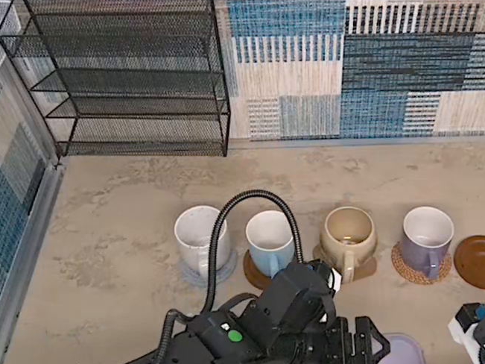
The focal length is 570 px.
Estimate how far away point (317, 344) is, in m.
0.685
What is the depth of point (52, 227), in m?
1.102
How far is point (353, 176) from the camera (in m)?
1.164
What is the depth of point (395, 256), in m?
1.043
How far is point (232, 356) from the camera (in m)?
0.567
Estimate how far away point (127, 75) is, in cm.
112.7
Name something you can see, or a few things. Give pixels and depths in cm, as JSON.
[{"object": "woven rattan round coaster", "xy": [413, 274], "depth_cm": 101.2}, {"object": "white mug purple handle", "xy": [427, 231], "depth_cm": 101.5}, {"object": "black wire shelf rack", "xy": [108, 71], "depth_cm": 111.5}]
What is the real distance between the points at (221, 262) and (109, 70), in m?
0.446
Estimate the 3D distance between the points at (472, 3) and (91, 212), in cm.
83.0
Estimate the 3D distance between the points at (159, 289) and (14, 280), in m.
0.307
